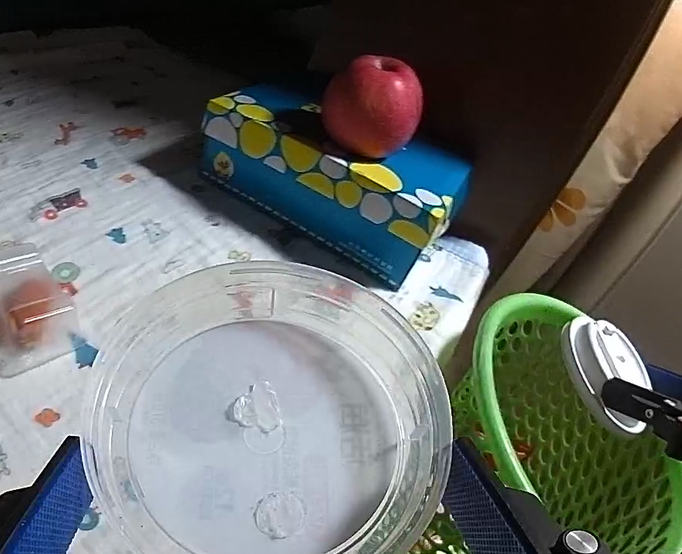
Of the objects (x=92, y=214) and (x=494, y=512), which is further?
(x=92, y=214)

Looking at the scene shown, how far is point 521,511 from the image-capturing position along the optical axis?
0.269 ft

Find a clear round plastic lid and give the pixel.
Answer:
(266, 432)

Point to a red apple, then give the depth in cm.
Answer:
[374,104], 34.7 cm

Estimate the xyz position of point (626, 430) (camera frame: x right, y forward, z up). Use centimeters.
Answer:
(18.2, 24.8, -9.0)

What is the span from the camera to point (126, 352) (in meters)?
0.12

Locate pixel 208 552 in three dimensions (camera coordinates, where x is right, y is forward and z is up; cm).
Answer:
(-3.1, 10.0, -6.8)

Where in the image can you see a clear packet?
(19, 312)

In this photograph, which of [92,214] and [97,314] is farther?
[92,214]

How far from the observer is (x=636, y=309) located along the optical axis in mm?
662

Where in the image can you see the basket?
[575, 478]

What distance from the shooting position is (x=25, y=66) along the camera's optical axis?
50.2cm

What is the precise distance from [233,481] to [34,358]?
201 mm

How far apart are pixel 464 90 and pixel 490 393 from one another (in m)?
0.31

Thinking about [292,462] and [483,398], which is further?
[483,398]

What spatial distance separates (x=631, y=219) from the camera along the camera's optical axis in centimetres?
72.3

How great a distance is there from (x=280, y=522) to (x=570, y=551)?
73mm

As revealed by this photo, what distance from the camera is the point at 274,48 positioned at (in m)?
0.71

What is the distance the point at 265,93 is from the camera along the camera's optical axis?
0.43m

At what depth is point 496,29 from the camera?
1.334 feet

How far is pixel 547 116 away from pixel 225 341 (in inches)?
16.52

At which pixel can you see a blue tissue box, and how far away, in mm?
(335,177), 371 mm
